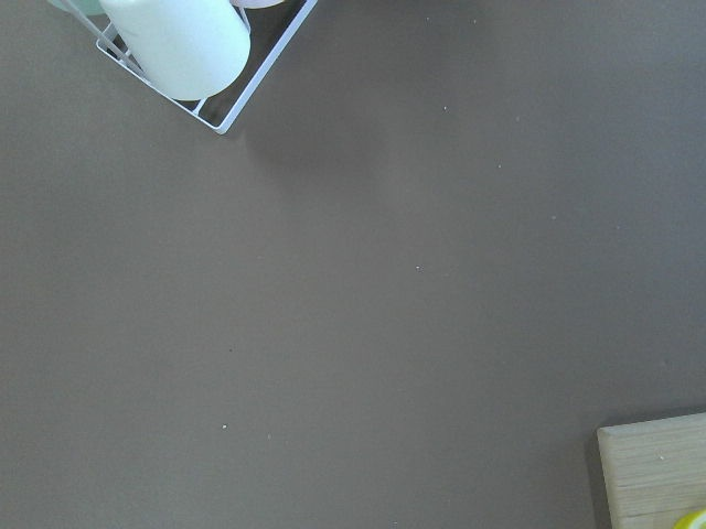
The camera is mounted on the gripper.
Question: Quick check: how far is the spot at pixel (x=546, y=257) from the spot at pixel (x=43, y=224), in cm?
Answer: My estimate is 42.3 cm.

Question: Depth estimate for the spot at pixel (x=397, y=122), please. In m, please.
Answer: I'd estimate 0.426 m.

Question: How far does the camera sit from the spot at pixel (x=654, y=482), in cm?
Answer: The depth is 38.0 cm.

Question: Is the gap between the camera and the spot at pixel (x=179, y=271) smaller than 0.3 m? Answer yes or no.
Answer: No.

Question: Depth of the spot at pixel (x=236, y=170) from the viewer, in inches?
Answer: Maybe 17.0 in.

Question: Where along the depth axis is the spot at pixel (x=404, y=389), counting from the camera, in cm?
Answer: I'd estimate 41.4 cm.

